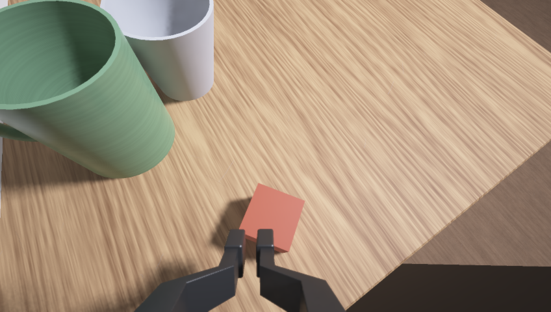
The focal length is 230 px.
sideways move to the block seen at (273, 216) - 1.3 centimeters right
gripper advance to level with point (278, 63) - 18.2 centimeters
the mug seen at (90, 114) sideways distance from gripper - 9.2 centimeters left
